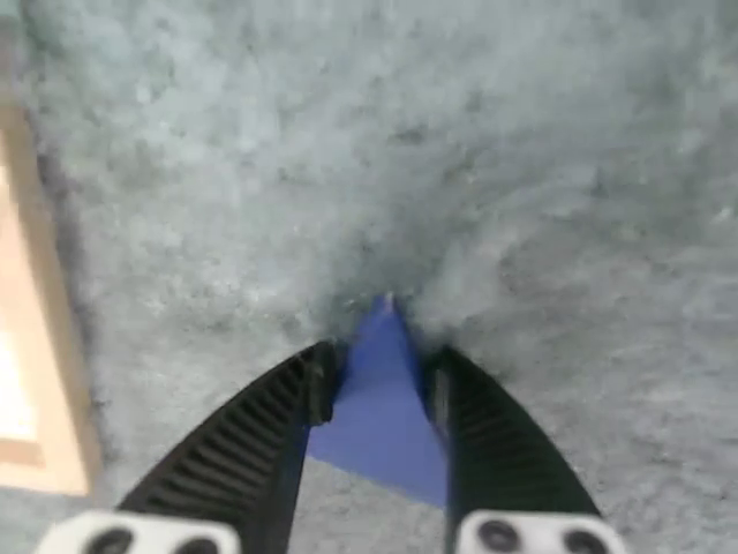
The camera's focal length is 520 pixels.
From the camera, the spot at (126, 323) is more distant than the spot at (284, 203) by 2.1 centimeters.
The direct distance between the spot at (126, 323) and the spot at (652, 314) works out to 11.6 centimeters.
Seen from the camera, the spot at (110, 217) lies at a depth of 10.8 centimeters.
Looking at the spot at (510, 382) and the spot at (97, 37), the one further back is the spot at (510, 382).
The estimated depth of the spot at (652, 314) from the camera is 10.9 centimeters.
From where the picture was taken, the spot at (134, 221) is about 10.7 centimeters away.
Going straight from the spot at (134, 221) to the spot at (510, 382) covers 9.0 centimeters.
